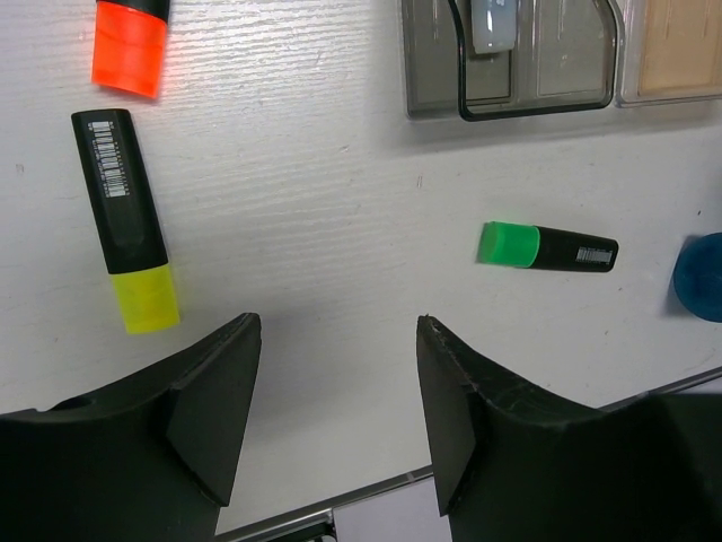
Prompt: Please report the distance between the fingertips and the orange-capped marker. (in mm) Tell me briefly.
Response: Around 151 millimetres to the orange-capped marker.

